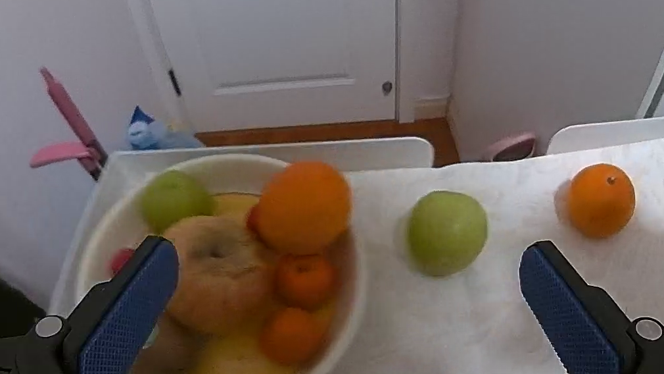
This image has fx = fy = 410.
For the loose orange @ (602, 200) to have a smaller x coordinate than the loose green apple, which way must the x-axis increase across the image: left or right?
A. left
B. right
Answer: A
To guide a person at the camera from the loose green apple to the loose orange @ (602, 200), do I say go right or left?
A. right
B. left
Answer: A
